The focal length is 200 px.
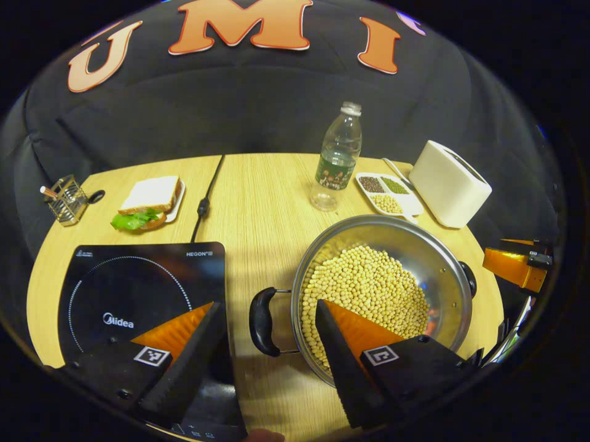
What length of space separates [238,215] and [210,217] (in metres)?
0.05

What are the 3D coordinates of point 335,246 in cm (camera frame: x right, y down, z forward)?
(5.5, 3.8, 25.5)

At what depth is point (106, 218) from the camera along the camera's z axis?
26.4cm

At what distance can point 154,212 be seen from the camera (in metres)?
0.27

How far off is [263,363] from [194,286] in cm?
13.0

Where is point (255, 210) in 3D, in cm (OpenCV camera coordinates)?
(-7.0, -2.1, 34.6)

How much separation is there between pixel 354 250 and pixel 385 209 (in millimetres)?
151

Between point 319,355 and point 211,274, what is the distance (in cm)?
16.1

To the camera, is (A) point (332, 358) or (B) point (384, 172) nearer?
(A) point (332, 358)

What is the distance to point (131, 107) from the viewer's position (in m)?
0.31

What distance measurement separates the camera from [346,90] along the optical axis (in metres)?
0.38

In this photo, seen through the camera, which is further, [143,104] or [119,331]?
[143,104]

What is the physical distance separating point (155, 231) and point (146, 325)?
0.644 feet

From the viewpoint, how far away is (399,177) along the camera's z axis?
1.712ft

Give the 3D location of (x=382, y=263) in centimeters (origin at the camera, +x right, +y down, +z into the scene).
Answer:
(13.8, 7.2, 27.8)

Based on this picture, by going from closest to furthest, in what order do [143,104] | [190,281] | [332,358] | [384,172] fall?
[332,358]
[190,281]
[143,104]
[384,172]

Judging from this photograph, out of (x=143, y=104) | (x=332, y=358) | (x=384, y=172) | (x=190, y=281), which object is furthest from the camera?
(x=384, y=172)

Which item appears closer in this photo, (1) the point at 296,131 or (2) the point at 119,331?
(2) the point at 119,331

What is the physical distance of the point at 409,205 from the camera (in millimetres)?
394

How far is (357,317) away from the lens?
11.5cm

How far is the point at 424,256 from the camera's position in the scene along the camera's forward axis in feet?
0.85

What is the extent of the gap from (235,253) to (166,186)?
0.684 ft

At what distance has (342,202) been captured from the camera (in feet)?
1.29
